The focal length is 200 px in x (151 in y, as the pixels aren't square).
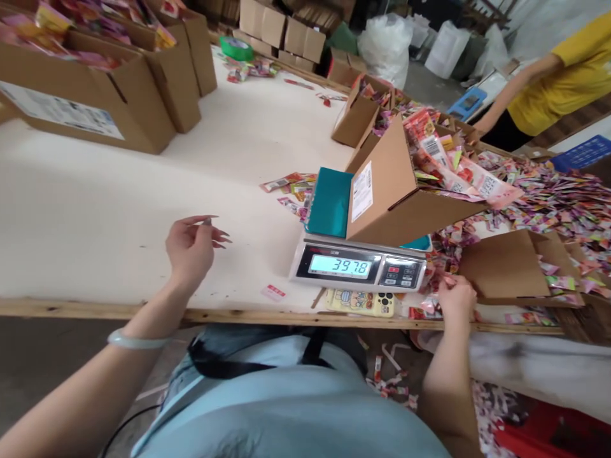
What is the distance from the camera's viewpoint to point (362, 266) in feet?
1.241

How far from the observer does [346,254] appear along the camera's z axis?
0.374 metres

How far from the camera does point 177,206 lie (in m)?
0.473

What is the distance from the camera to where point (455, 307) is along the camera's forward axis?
0.342m

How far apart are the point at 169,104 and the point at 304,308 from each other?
60.8 cm

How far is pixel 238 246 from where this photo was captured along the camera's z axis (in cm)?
45.0

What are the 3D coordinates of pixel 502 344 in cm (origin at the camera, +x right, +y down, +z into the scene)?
(67.1, 53.0, 57.5)

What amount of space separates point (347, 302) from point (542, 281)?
37.6 centimetres

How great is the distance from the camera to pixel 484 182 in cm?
19.2

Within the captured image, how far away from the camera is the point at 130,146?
1.590ft

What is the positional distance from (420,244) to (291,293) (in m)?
0.285

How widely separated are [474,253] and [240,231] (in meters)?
0.572

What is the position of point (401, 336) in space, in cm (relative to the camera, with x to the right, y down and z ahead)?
(50.0, 74.8, 98.9)

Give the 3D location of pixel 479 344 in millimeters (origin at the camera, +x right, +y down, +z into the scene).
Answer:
(639, 567, 637)

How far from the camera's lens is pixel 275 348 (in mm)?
344

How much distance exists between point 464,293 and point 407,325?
14.3 centimetres

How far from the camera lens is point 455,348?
1.025 ft

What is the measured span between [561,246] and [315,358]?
2.024 ft
